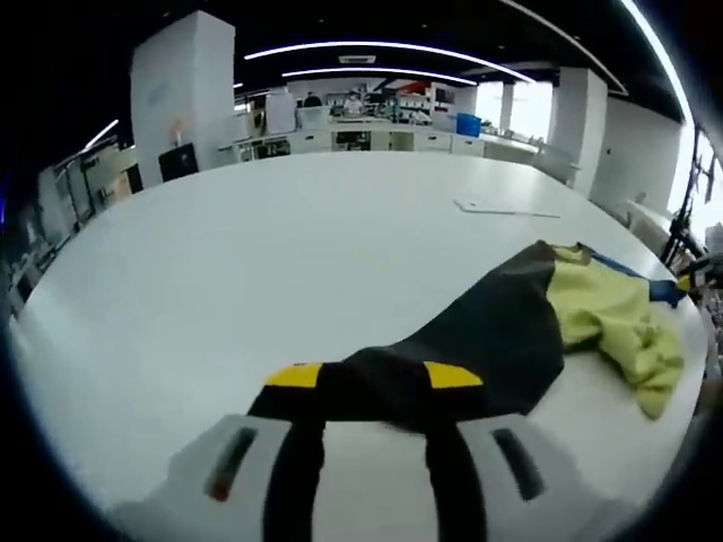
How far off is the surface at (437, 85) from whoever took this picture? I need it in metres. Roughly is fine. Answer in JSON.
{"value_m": 5.27}

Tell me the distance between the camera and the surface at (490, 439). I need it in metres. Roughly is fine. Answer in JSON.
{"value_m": 0.05}

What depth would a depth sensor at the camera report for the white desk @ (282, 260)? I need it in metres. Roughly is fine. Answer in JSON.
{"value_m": 0.29}

